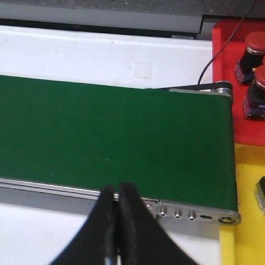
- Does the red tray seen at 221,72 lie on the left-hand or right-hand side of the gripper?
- right
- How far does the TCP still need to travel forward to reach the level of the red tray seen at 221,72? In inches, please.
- ~14.8 in
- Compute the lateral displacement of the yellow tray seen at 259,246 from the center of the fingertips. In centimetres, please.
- right by 15.4 cm
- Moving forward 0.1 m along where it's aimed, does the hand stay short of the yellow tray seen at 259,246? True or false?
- true
